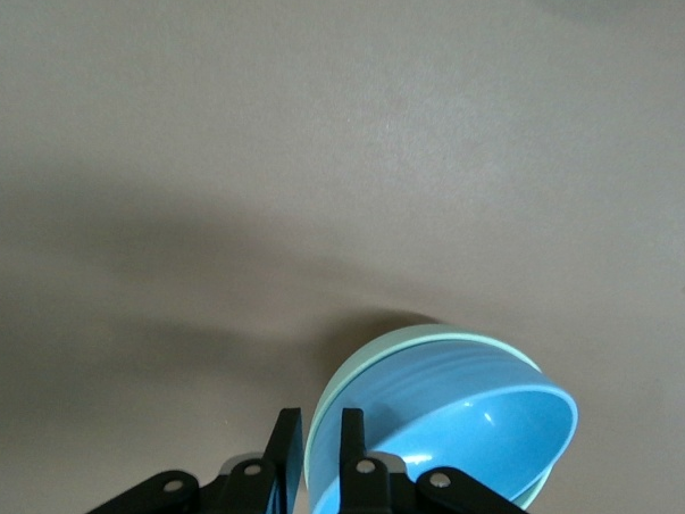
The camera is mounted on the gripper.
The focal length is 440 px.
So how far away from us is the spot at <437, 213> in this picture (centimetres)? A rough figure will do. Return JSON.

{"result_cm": 25}

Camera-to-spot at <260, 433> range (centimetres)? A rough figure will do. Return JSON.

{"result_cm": 26}

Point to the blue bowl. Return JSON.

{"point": [472, 428]}

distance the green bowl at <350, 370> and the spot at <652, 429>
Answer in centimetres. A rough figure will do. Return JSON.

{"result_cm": 24}

